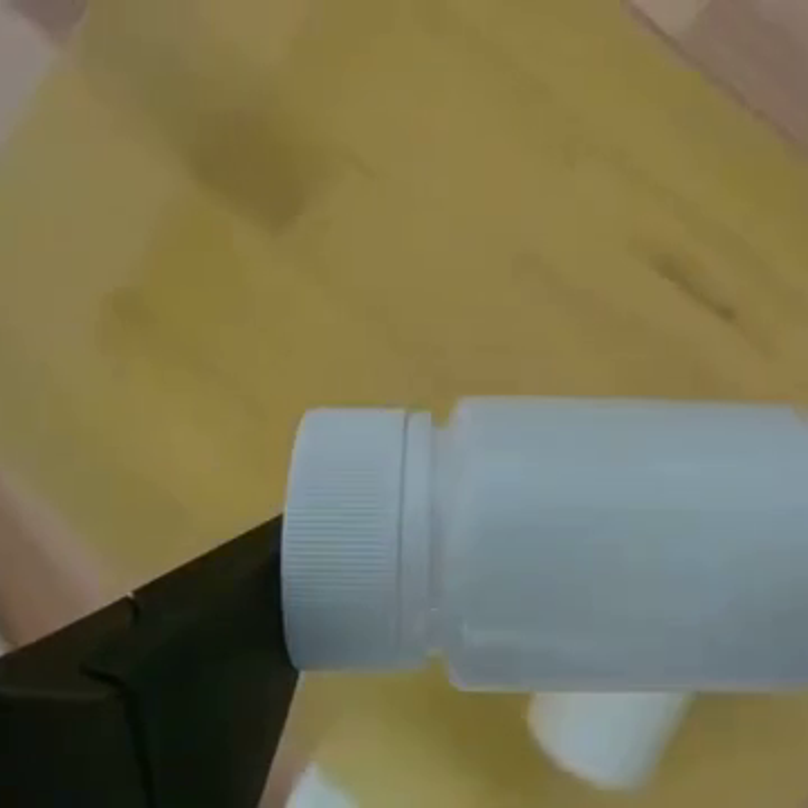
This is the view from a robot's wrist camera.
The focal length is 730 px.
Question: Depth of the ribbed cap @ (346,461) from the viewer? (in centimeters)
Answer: 9.0

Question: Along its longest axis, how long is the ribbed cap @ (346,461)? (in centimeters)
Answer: 3.2

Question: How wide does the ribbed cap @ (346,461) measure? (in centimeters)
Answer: 1.4

